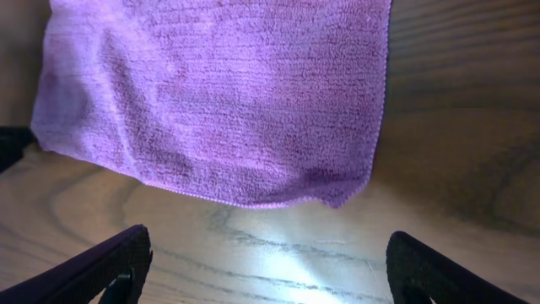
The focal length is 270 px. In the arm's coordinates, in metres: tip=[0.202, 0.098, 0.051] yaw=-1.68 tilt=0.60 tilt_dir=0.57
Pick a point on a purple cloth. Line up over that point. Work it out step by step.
Purple cloth: pixel (211, 95)
Where the gripper would land: (312, 217)
Offset right in the image ~ -0.067 m
Offset up in the image ~ 0.073 m
Image right, in the arm's axes = (cos(yaw), sin(yaw)) = (cos(-1.68), sin(-1.68)) = (-0.109, -0.994)
Image up, in the arm's axes = (-sin(yaw), cos(yaw)) = (0.994, -0.109)
Move = offset right * image right + offset up * image up = -0.067 * (-0.109, -0.994) + 0.073 * (0.994, -0.109) = (0.080, 0.059) m
New position = tip + move = (0.202, 0.098) + (0.080, 0.059) = (0.282, 0.157) m
Distance to move = sqrt(0.080**2 + 0.059**2) = 0.099 m
Lined up before moving (within 0.02 m)? 0.099 >= 0.02, so no
